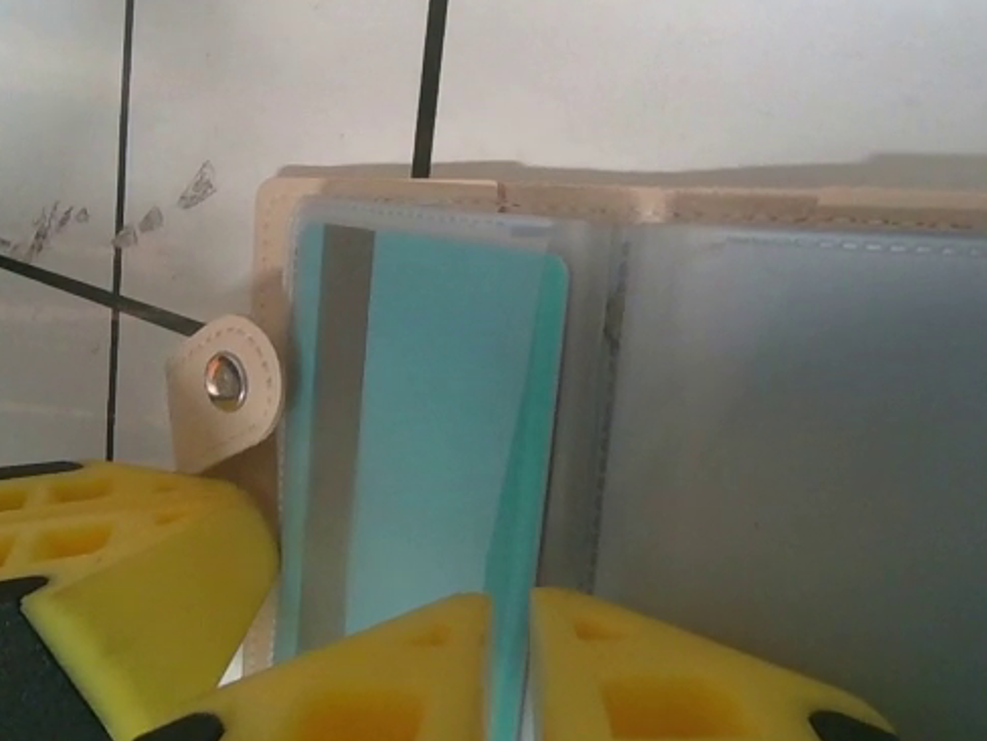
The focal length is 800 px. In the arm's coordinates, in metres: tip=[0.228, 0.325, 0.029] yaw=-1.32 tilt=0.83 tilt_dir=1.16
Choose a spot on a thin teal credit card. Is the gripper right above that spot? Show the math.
Thin teal credit card: at (425, 337)
Going straight down, the gripper lands at: (591, 596)
Offset right in the image ≈ -0.025 m
Offset up in the image ≈ 0.034 m
Image right, in the arm's axes = (cos(yaw), sin(yaw)) = (cos(-1.32), sin(-1.32)) = (0.248, -0.969)
Image up, in the arm's axes = (-sin(yaw), cos(yaw)) = (0.969, 0.248)
Move = offset right × image right + offset up × image up = -0.025 × (0.248, -0.969) + 0.034 × (0.969, 0.248) = (0.027, 0.033) m
Target = tip + move = (0.228, 0.325) + (0.027, 0.033) = (0.255, 0.358) m
Distance to move = √(0.027² + 0.033²) = 0.043 m
Lined up (within 0.02 m)? 0.043 ≥ 0.02, so no
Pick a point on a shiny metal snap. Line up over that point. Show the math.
Shiny metal snap: at (223, 377)
Going straight down, the gripper lands at: (591, 596)
Offset right in the image ≈ -0.064 m
Offset up in the image ≈ 0.029 m
Image right, in the arm's axes = (cos(yaw), sin(yaw)) = (cos(-1.32), sin(-1.32)) = (0.248, -0.969)
Image up, in the arm's axes = (-sin(yaw), cos(yaw)) = (0.969, 0.248)
Move = offset right × image right + offset up × image up = -0.064 × (0.248, -0.969) + 0.029 × (0.969, 0.248) = (0.012, 0.069) m
Target = tip + move = (0.228, 0.325) + (0.012, 0.069) = (0.240, 0.394) m
Distance to move = √(0.012² + 0.069²) = 0.070 m
Lined up before moving (within 0.02 m)? 0.070 ≥ 0.02, so no
